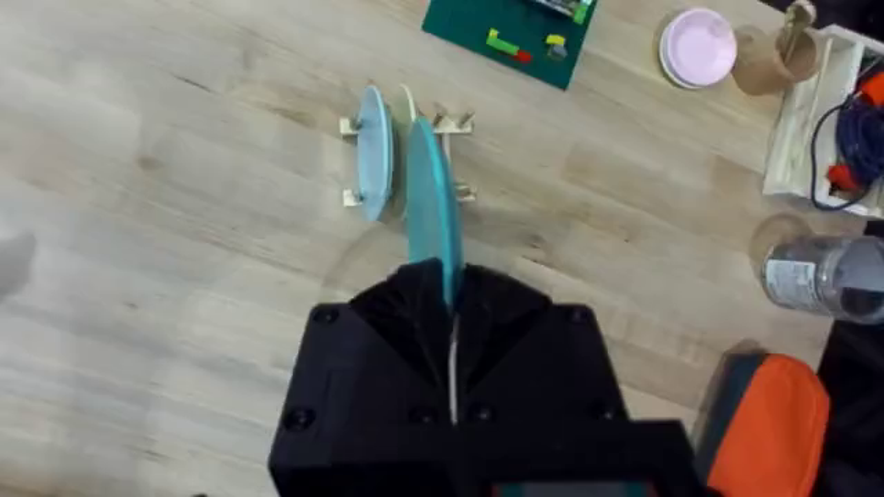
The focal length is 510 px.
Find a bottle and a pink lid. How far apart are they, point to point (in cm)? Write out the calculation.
Bottle: pixel (826, 276), depth ≈ 49.5 cm
Pink lid: pixel (698, 44), depth ≈ 53.7 cm
Difference across the image ≈ 26.7 cm
Depth difference = 53.7 - 49.5 = 4.2 cm
Total distance = sqrt(difference across the image^2 + depth difference^2) = sqrt(26.7^2 + 4.2^2) = 27.0 cm
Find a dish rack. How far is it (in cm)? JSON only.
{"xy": [445, 127], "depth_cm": 49.2}
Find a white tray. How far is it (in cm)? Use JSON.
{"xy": [810, 118], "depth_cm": 54.9}
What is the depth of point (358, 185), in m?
0.49
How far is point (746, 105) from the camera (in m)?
0.56
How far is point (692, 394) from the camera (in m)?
0.56
